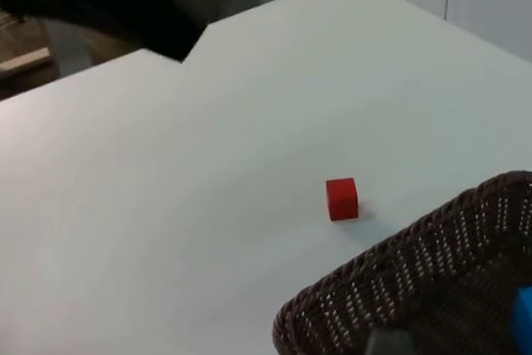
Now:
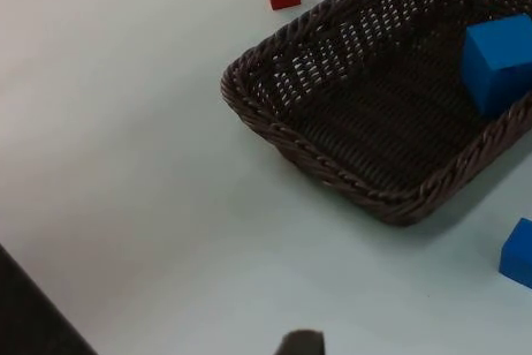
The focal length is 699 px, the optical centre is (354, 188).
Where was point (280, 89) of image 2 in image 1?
[329, 327]
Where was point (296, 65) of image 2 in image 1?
[348, 303]
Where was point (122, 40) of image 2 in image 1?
[185, 240]
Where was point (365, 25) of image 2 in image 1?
[418, 264]
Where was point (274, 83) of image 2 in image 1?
[324, 322]
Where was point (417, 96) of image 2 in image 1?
[464, 342]
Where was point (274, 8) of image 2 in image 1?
[333, 220]
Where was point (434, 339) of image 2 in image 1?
out of view
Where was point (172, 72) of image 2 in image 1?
[227, 280]
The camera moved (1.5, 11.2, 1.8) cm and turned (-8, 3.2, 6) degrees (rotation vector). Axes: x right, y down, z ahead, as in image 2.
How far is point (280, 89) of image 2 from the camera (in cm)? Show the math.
Same point in image 1: (329, 327)
Lens distortion: small
Corrected for the turn = (329, 327) rotated by (8, -3.2, -6) degrees = (300, 232)
Parallax in y = 232 - 89 = 143 px
Pixels from centre = 232 - 188 = 44 px
Depth = (focal length * move down - pixels from centre * move ahead) / parallax = (699 * 11.2 - 44 * 1.8) / 143 = (7828.8 - 79.2) / 143 = 7749.6 / 143 = 54.2 cm
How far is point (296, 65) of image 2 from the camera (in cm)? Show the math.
Same point in image 1: (348, 303)
Lens distortion: small
Corrected for the turn = (348, 303) rotated by (8, -3.2, -6) degrees = (316, 207)
Parallax in y = 207 - 65 = 142 px
Pixels from centre = 207 - 188 = 19 px
Depth = (focal length * move down - pixels from centre * move ahead) / parallax = (699 * 11.2 - 19 * 1.8) / 142 = (7828.8 - 34.2) / 142 = 7794.6 / 142 = 54.9 cm
